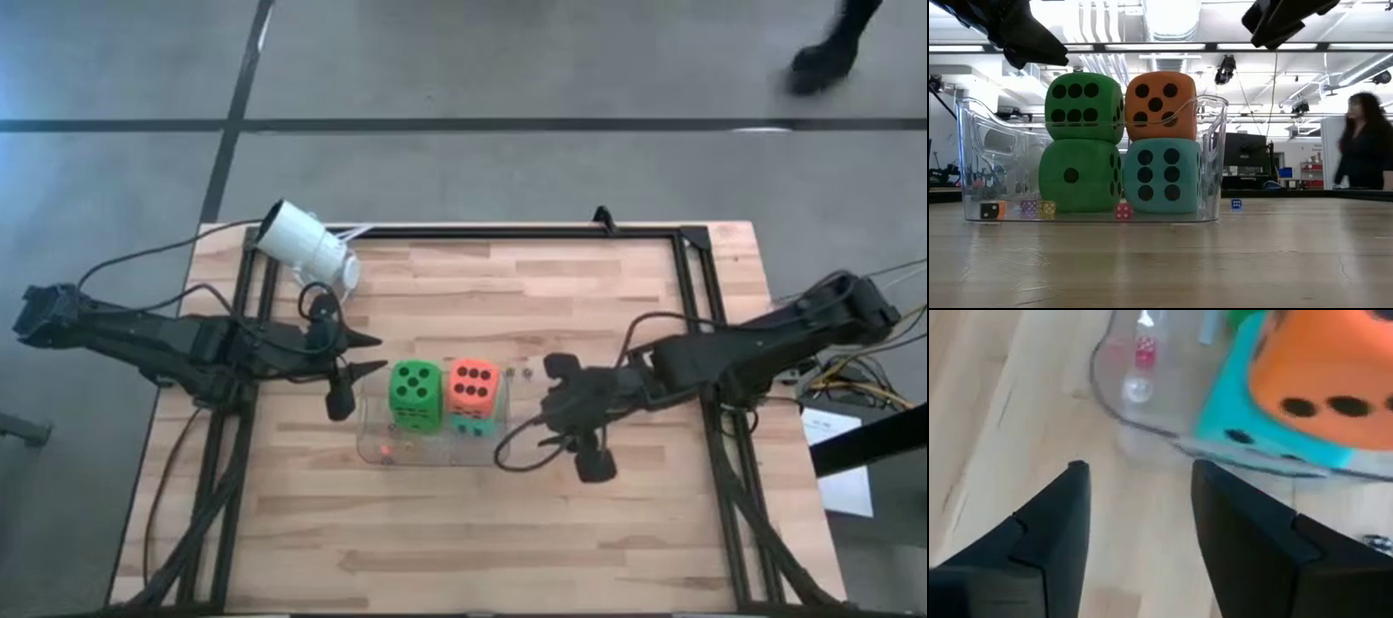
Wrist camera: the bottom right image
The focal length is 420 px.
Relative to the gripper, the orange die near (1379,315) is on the right.
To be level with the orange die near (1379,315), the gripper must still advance 4.8 centimetres.
